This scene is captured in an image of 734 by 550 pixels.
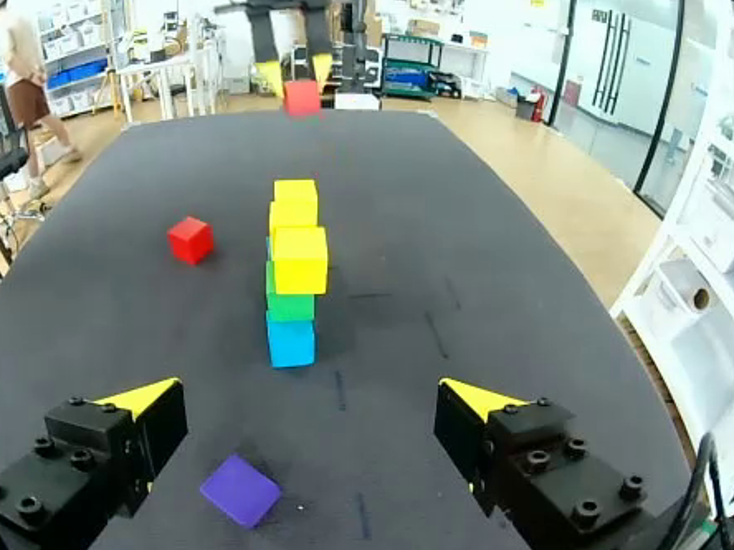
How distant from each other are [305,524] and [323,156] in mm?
468

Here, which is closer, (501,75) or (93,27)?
(93,27)

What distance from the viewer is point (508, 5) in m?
3.427

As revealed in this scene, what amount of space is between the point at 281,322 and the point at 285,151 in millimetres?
368

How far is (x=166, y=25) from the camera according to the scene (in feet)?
4.606

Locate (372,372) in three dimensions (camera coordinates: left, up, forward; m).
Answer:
(-0.005, -0.070, 0.244)

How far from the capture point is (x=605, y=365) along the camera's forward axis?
26.0cm

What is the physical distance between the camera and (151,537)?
0.130m

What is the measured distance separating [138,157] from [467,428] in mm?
603

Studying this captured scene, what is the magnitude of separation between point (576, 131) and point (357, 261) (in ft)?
14.610

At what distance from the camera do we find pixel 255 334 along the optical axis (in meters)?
0.255

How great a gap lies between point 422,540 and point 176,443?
15.2 cm

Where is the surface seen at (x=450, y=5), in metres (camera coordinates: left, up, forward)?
(-1.206, 3.428, 3.431)

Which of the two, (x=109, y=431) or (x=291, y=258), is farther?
(x=291, y=258)

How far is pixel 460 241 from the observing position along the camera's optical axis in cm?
37.3

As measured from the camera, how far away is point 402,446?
8.02 inches

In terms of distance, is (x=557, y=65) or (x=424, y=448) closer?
(x=424, y=448)

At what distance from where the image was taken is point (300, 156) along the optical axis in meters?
0.493

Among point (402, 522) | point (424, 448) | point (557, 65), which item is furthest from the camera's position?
point (557, 65)

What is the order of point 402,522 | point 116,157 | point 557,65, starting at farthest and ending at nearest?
1. point 557,65
2. point 116,157
3. point 402,522

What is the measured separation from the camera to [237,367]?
0.761ft

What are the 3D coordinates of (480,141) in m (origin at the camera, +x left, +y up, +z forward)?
(-1.029, 1.166, 2.832)

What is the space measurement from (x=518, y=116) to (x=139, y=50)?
4.073 meters
